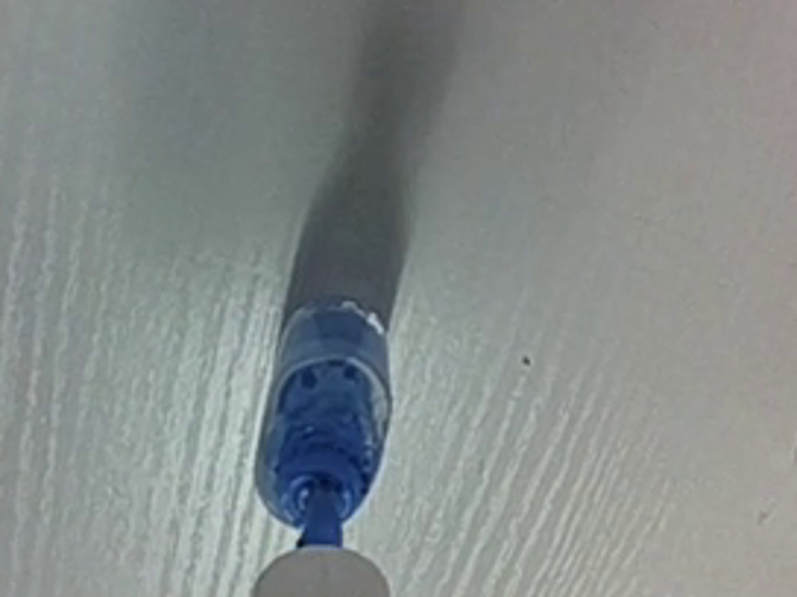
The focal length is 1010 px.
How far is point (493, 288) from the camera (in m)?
0.19
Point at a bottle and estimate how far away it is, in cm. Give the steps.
Position in the image: (326, 417)
Edges: (269, 411), (384, 433)
Apparent size = √((384 - 269)² + (433 - 411)²) = 117 px
True size ≈ 1.8 cm
Distance from the camera = focal length × true size / apparent size = 1010 × 1.8 / 117 = 15.5 cm
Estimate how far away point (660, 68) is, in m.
0.18
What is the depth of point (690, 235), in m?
0.18
